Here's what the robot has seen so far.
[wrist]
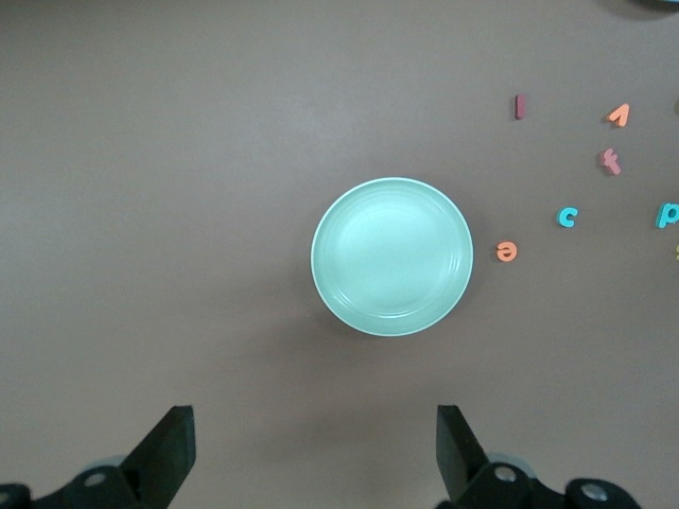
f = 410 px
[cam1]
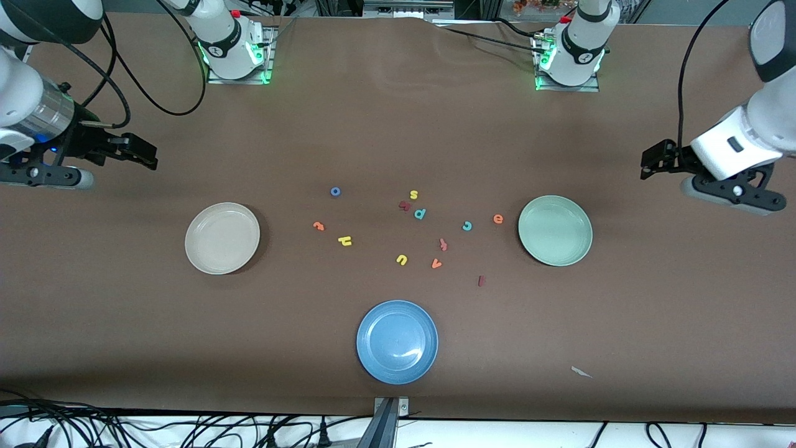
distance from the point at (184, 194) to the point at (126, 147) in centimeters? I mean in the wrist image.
9 cm
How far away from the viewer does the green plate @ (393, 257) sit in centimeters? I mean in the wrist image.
52 cm
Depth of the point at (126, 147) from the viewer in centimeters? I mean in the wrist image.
49 cm
